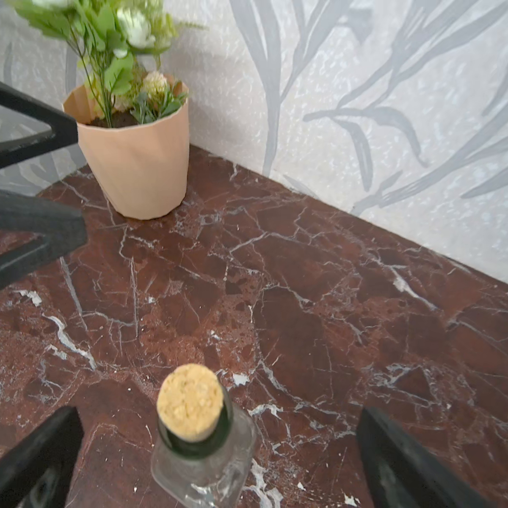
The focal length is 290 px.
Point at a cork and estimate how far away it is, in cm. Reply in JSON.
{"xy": [190, 396], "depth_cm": 10.0}
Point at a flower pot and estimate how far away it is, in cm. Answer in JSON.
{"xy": [137, 157], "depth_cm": 43.2}
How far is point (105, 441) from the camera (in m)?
0.334
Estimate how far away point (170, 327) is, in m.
0.420
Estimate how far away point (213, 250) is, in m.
0.508
